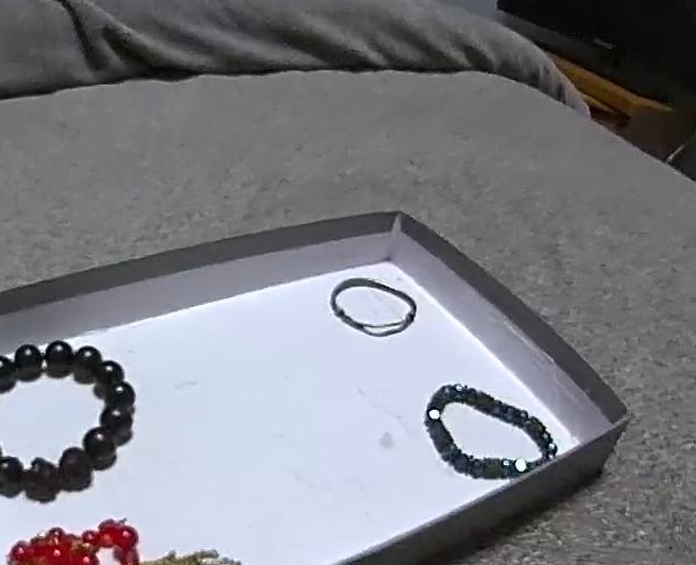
- Does point column 647, row 102 lie farther from the camera than point column 155, row 60?
- Yes.
- What is the true 3D distance from point column 410, row 384 to point column 185, row 322?
- ~0.120 metres.
- What is the distance between point column 647, row 102 and point column 155, row 60, measured point to point?
- ~1.171 metres.
- camera to point column 410, row 384 distance pls
- ~0.325 metres.
- Which is closer to the camera if you compare point column 488, row 144 and point column 185, row 322?
- Point column 185, row 322.
- From the camera's viewpoint, is point column 532, row 394 closer in than point column 361, row 177?
- Yes.
- I'd like to know the distance between point column 488, row 144 and point column 532, row 394.
- ~0.393 metres.
